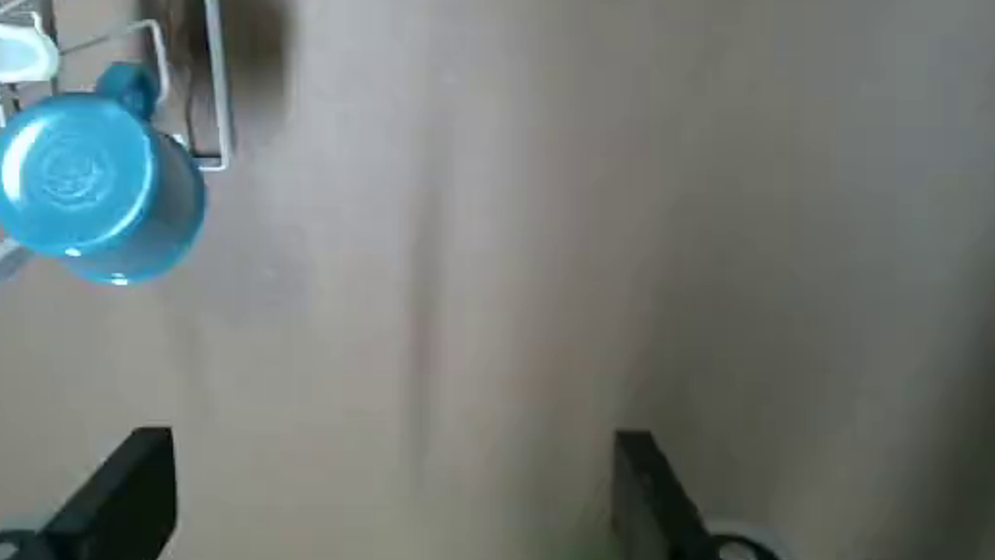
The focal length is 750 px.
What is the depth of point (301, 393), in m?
0.519
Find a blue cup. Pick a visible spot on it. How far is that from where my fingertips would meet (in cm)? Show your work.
Where the fingertips would meet: at (398, 441), depth ≈ 15.6 cm
Blue cup: at (95, 189), depth ≈ 28.4 cm
Ahead = object depth - fingertip depth = 28.4 - 15.6 = 12.8 cm
Right of the fingertips ≈ -12.3 cm
Down from the fingertips ≈ -5.4 cm
Distance = √(ahead² + right² + down²) = √(12.8² + (-12.3)² + (-5.4)²) = 18.6 cm
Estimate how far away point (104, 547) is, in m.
0.112
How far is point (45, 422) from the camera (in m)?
0.543
